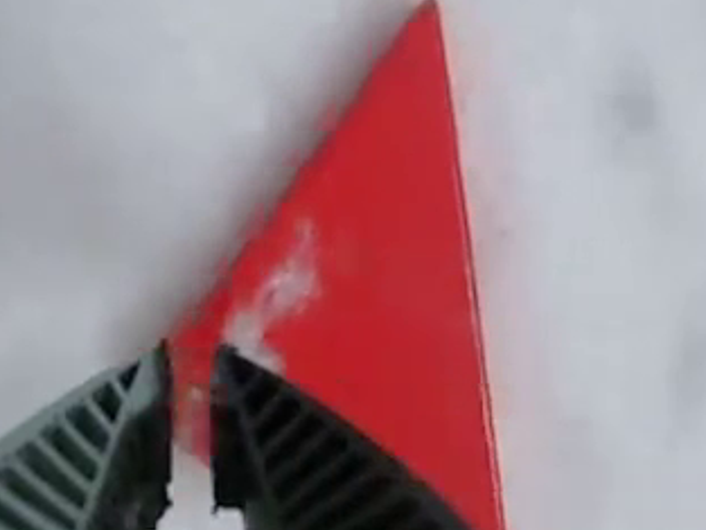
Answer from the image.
1. How far from the point at (86, 233) is the point at (578, 219)? (in millimetres)
Best guess: 68 millimeters.
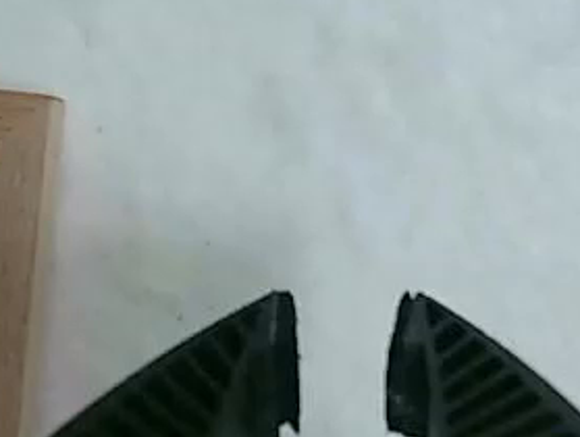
2. How far from the point at (3, 435) is the point at (375, 17)? (in millimetres)
Best guess: 93 millimeters.
